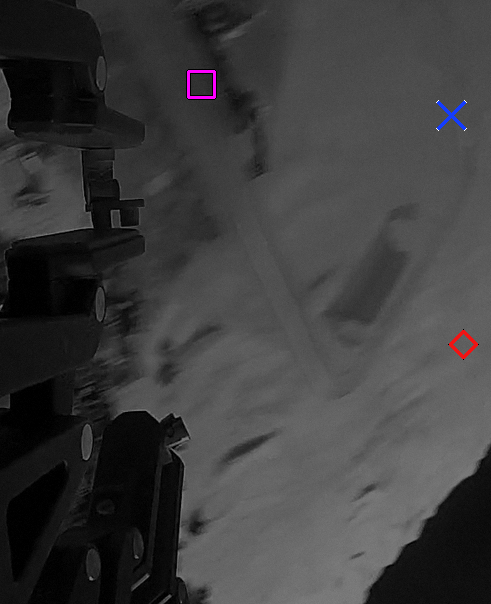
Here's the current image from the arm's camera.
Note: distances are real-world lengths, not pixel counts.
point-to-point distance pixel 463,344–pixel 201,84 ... 0.668 meters
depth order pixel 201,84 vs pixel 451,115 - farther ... pixel 451,115
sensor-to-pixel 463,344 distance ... 0.889 meters
